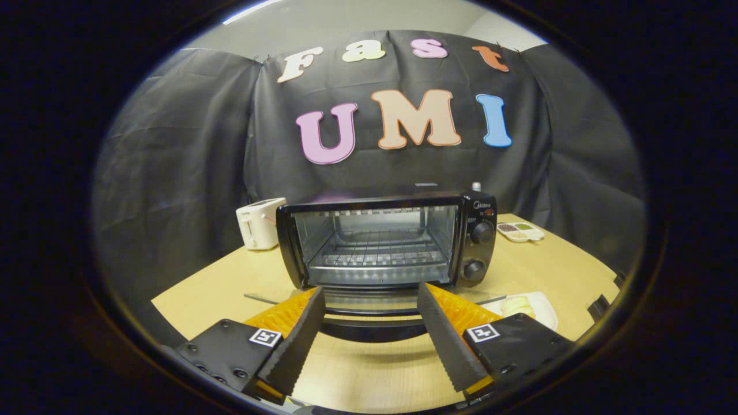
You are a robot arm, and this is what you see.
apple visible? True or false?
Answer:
False.
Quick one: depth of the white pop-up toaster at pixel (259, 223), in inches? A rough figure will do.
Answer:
About 20 inches from the camera.
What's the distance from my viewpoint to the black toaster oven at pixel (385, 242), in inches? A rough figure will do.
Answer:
It's roughly 18 inches from the lens.
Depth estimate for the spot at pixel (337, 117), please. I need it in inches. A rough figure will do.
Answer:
Depth: 28 inches.
